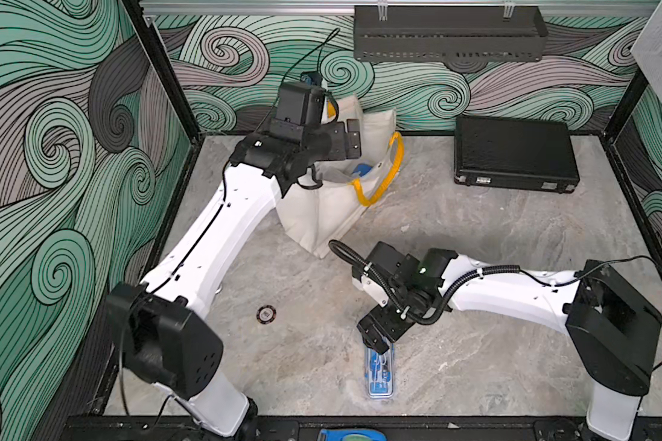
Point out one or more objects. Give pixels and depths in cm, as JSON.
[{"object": "black poker chip", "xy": [267, 314], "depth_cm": 90.0}]
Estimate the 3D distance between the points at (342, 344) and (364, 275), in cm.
25.3
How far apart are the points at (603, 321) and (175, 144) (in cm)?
109.6
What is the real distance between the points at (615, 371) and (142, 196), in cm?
99.7
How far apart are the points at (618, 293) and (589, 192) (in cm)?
68.2
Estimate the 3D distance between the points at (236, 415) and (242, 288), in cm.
34.0
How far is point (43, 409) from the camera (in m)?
0.72
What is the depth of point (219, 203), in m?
0.50
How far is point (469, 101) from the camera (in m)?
1.21
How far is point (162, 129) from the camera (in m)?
1.12
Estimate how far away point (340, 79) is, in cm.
114.9
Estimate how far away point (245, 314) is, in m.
0.91
